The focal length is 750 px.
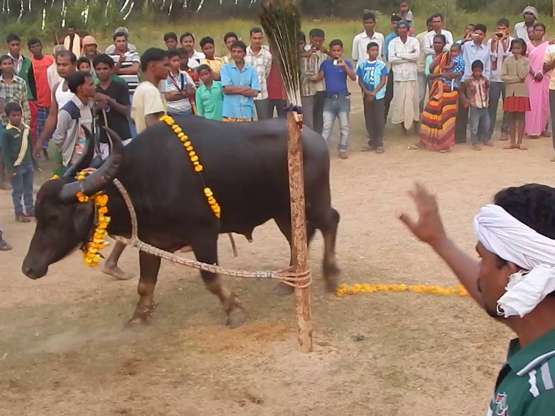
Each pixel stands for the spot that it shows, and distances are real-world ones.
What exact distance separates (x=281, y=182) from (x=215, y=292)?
3.29ft

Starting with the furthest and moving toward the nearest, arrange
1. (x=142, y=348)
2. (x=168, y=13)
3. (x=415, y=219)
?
(x=168, y=13) → (x=415, y=219) → (x=142, y=348)

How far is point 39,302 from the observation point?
6591 mm

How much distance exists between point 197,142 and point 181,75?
469 centimetres

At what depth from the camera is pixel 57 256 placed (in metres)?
5.48

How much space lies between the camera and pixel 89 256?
17.8 ft

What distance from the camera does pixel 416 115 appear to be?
43.5 feet

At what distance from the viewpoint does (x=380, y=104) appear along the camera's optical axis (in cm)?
1232

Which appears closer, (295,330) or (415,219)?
(295,330)

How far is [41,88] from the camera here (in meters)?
11.7

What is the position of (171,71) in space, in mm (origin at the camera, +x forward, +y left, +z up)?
(9968, 1394, 1792)

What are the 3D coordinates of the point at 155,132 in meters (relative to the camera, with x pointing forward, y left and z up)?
(5.66, 0.91, 0.57)

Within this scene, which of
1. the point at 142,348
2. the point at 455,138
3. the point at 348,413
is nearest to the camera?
the point at 348,413

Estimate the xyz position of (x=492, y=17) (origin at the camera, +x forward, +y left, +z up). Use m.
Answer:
(26.82, -7.76, 6.89)

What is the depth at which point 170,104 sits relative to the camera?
10125 millimetres

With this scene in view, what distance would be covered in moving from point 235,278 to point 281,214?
1.01 metres

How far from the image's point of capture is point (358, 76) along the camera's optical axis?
12344mm

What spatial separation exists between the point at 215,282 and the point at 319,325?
853 mm

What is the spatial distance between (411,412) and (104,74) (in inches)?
195

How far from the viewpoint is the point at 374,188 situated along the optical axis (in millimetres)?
9953

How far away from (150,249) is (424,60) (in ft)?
31.0

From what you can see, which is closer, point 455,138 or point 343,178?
point 343,178

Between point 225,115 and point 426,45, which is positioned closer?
point 225,115
